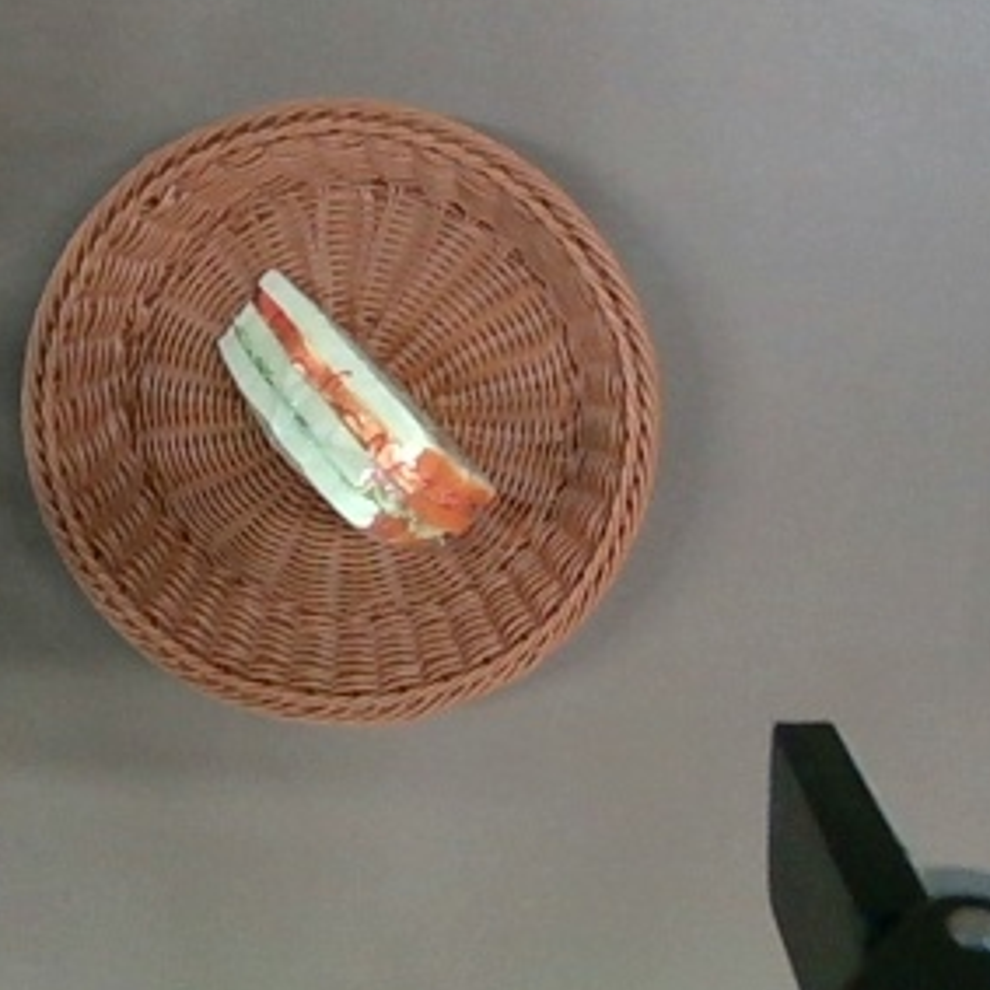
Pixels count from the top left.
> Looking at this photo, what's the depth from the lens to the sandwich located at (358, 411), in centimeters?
57.0 centimeters
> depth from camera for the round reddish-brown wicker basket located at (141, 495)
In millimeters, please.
664 millimeters
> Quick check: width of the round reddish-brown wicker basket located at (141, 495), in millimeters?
292 millimeters
